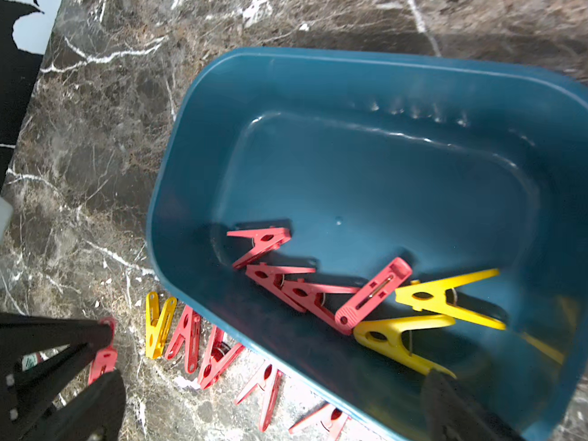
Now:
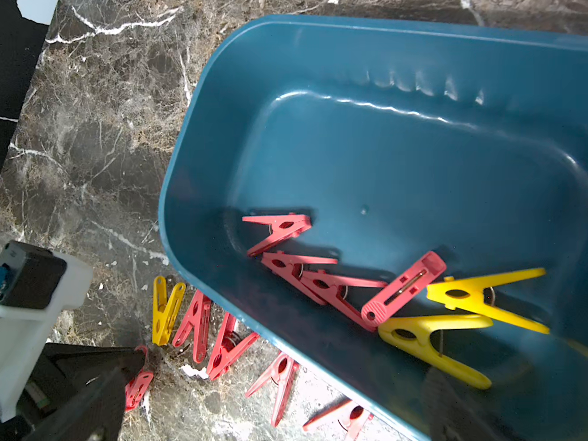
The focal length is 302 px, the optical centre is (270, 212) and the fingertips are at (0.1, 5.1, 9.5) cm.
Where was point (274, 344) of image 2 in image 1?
[257, 352]
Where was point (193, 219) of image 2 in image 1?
[180, 235]
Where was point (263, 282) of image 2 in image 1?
[248, 293]
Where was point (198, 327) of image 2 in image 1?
[189, 339]
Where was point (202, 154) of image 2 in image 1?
[187, 173]
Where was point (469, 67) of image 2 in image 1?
[417, 90]
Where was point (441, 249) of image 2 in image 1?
[405, 255]
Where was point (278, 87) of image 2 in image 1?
[255, 110]
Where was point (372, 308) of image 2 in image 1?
[345, 313]
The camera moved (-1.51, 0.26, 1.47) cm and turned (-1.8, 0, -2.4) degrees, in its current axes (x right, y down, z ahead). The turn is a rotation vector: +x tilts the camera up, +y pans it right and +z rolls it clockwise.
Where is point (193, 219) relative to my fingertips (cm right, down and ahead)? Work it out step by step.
Match in image 1: (180, 235)
Lens distortion: small
With the camera's turn undone = (180, 235) rotated by (1.8, 0, 2.4) degrees = (179, 222)
Shift in x = 179 - 193 = -14 px
Pixels from centre = 179 - 270 = -91 px
Depth = (focal length * move right - pixels from centre * move ahead) / shift = (302 * (-1.51) - (-91) * 1.47) / (-14) = (-456.02 - (-133.77)) / (-14) = -322.25 / (-14) = 23.0 cm
Right of the camera = (x - centre x) * depth / focal length = (193 - 270) * 23.0 / 302 = -5.9 cm
Down from the camera = (y - centre y) * depth / focal length = (219 - 212) * 23.0 / 302 = 0.5 cm
From the fingertips = (right, down, depth) - fingertips = (-5.9, 0.5, 23.0) - (0.1, 5.1, 9.5) = (-6.0, -4.6, 13.5) cm
Would closing now pinch that exact spot? no
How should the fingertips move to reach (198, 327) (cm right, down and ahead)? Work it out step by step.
Match in image 1: (189, 339)
Lens distortion: small
With the camera's turn undone = (189, 339) rotated by (1.8, 0, 2.4) degrees = (185, 325)
Shift in x = 185 - 198 = -13 px
Pixels from centre = 185 - 270 = -85 px
Depth = (focal length * move right - pixels from centre * move ahead) / shift = (302 * (-1.51) - (-85) * 1.47) / (-13) = (-456.02 - (-124.95)) / (-13) = -331.07 / (-13) = 25.5 cm
Right of the camera: about -6.1 cm
Down from the camera: about 9.1 cm
From the fingertips = (right, down, depth) - fingertips = (-6.1, 9.1, 25.5) - (0.1, 5.1, 9.5) = (-6.2, 4.0, 16.0) cm
Would closing now pinch that exact spot? no
